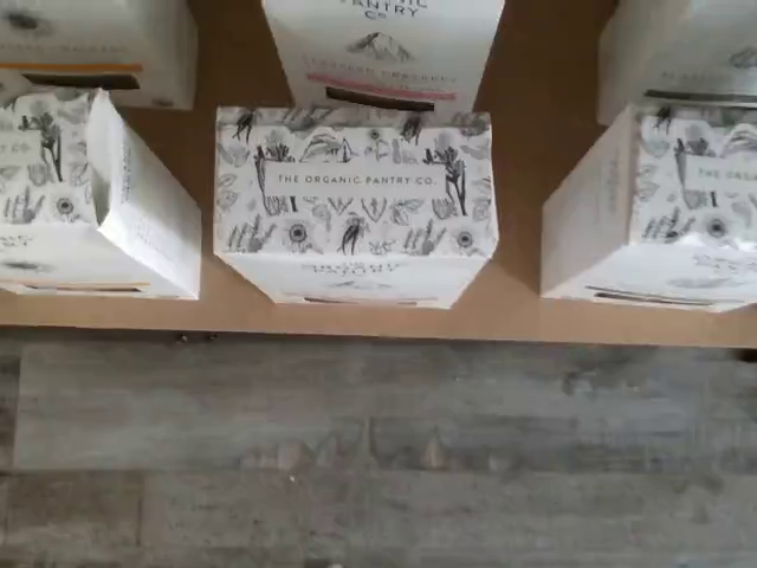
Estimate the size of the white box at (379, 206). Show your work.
True size: about 11.8 cm
Edge pixels: (217, 201), (495, 211)
Apparent size = sqrt((495 - 217)^2 + (211 - 201)^2) = 278 px
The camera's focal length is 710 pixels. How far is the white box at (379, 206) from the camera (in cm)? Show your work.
Distance from the camera = focal length * true size / apparent size = 710 * 11.8 / 278 = 30.1 cm
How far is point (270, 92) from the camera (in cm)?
50.4
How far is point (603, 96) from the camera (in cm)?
48.6
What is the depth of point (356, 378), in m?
0.545
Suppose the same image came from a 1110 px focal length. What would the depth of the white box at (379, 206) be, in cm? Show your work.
Distance from the camera = focal length * true size / apparent size = 1110 * 11.8 / 278 = 47.1 cm
